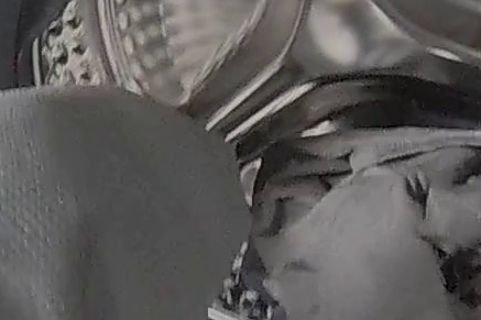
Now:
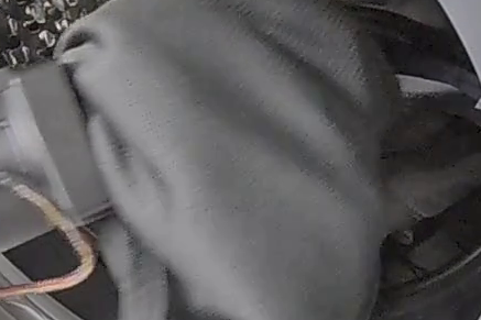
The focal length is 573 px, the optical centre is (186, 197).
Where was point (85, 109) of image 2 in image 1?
moved
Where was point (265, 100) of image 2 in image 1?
moved
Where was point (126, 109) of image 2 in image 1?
moved
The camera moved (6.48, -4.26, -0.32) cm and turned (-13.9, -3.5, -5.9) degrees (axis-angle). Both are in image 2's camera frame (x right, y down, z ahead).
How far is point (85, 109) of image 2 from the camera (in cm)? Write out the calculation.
Match in image 1: it moved, so can't triangulate
Depth ≈ 17.3 cm
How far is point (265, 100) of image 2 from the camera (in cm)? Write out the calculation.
Match in image 1: it moved, so can't triangulate
Depth ≈ 17.1 cm
